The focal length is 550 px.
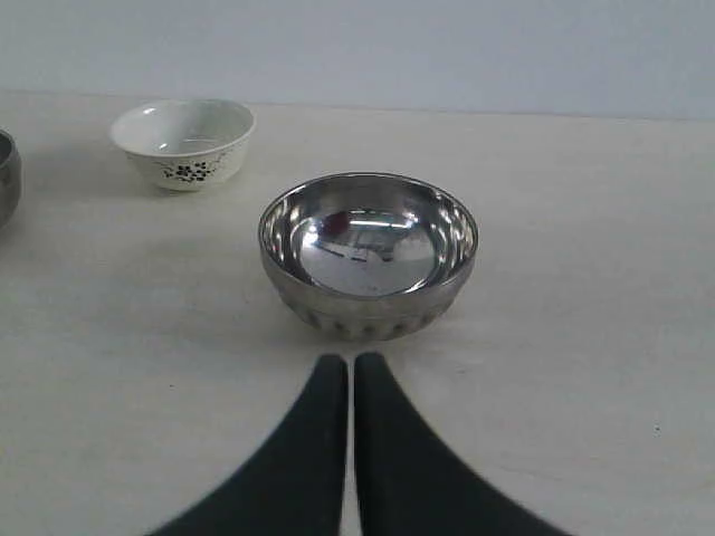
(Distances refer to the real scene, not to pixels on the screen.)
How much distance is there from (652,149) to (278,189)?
39.7cm

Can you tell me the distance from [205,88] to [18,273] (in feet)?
1.154

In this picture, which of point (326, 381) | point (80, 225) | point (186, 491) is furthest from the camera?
point (80, 225)

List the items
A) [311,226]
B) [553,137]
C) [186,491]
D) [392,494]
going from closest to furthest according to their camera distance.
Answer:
1. [392,494]
2. [186,491]
3. [311,226]
4. [553,137]

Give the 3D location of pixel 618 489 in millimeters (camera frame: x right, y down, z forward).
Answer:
(132, 123, 280)

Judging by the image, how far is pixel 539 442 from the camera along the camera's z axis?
0.300m

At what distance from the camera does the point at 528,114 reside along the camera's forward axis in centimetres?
65.5

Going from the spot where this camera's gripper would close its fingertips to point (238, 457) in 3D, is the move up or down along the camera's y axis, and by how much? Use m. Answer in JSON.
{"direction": "down", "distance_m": 0.080}

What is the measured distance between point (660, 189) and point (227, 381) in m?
0.431

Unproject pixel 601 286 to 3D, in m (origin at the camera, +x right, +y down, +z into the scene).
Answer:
(0.180, 0.031, 0.406)

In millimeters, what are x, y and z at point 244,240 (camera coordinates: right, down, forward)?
(-91, -3, 448)

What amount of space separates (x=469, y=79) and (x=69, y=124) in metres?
0.454

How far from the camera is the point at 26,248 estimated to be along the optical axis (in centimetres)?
43.2

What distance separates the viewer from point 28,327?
0.365m

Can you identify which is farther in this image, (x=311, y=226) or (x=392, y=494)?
(x=311, y=226)

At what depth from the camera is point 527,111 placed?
65.1 cm

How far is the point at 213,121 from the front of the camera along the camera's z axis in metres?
0.550

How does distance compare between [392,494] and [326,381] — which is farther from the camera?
[326,381]

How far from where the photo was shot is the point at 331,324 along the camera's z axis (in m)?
0.312

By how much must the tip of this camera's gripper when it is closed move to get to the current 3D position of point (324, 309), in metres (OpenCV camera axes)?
(-0.017, 0.004, 0.180)

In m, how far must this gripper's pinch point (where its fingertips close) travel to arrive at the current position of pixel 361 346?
0.238

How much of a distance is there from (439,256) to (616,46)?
38.4cm

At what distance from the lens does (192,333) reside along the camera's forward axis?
0.364 m

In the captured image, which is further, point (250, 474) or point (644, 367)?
point (644, 367)

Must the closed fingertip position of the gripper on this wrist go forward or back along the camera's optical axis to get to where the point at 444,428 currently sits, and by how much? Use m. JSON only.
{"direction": "forward", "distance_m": 0.186}

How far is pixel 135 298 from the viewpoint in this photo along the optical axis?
1.278ft

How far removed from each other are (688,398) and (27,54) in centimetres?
76.2
